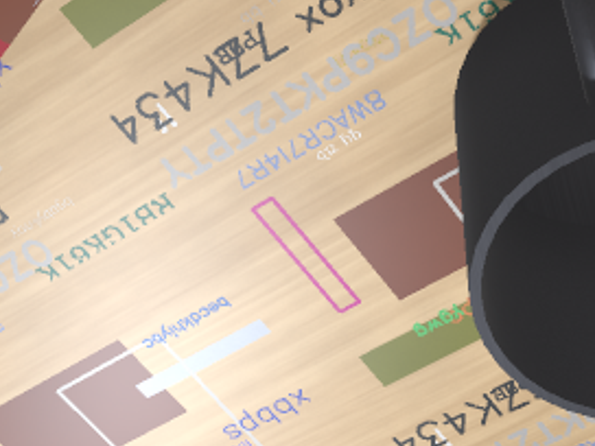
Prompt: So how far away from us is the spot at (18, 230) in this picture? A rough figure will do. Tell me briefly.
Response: Close to 45 cm.

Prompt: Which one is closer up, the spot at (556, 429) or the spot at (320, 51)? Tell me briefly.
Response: Going with the spot at (320, 51).

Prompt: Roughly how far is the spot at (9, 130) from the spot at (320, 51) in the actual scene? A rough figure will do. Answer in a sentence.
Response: I'd say 10 cm.

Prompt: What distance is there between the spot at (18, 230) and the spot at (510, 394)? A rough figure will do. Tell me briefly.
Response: Roughly 18 cm.

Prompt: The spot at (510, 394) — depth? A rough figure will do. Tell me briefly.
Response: Depth: 48 cm.

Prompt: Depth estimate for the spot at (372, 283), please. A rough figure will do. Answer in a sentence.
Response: The camera is 46 cm from the spot at (372, 283).

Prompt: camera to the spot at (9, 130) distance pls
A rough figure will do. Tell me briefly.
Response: Somewhere near 43 cm.

